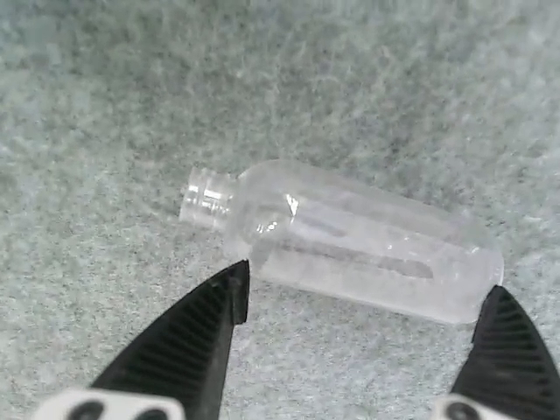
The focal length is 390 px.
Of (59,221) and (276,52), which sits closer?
(276,52)

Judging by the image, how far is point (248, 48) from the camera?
0.12 m

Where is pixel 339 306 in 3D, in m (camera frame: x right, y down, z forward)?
(0.025, 0.047, 0.194)

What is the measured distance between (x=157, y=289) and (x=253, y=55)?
10.8 centimetres

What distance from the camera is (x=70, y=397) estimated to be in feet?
0.23

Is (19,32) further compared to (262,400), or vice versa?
(262,400)

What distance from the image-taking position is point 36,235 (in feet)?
0.50

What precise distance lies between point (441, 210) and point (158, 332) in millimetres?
120

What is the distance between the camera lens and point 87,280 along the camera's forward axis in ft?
0.55

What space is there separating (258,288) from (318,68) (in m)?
0.10

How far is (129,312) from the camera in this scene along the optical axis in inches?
7.09

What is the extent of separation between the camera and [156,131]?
0.13 m

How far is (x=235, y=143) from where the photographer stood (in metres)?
0.14

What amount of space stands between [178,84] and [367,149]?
6.9 centimetres

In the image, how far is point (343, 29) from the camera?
12.1 cm

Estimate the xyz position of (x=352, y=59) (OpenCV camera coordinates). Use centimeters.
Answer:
(2.0, -4.8, 12.6)

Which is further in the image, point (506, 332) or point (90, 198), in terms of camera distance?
point (90, 198)

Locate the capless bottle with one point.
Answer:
(350, 241)
